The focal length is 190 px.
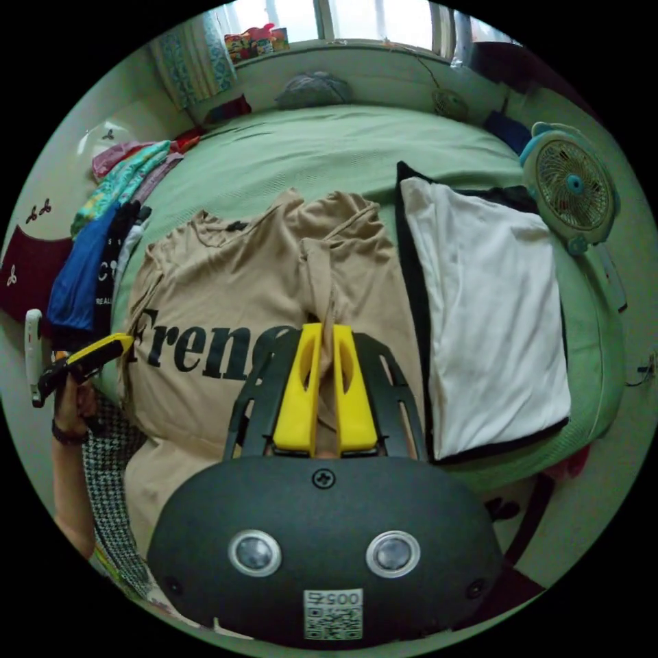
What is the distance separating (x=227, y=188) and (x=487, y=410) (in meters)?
0.57

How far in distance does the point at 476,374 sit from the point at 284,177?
0.45m

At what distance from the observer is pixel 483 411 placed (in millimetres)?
138

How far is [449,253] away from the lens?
17.0cm

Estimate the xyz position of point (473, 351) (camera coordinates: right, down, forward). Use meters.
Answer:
(0.130, 0.016, 0.147)

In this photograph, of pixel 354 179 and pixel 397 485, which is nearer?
pixel 397 485

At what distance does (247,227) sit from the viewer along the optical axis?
0.25 meters

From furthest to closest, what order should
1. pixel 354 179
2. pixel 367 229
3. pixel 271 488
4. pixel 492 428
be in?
1. pixel 354 179
2. pixel 367 229
3. pixel 492 428
4. pixel 271 488

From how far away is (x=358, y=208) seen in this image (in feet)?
0.74

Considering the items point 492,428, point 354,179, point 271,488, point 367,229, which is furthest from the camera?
point 354,179

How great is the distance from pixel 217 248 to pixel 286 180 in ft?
0.64

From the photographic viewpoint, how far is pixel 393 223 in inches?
9.35

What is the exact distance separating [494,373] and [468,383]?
0.04 meters

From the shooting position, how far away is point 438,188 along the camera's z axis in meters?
0.18

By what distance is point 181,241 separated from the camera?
277mm

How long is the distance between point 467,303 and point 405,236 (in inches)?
4.44

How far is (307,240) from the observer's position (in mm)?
232

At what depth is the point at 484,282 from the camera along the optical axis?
165 mm

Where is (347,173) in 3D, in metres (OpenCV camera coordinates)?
(0.032, -0.310, 0.294)

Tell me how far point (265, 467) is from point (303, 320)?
17.6 centimetres

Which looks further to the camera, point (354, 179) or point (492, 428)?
point (354, 179)

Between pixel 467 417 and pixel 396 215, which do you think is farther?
pixel 396 215

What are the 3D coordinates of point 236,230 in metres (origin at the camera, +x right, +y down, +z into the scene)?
(-0.155, -0.170, 0.265)
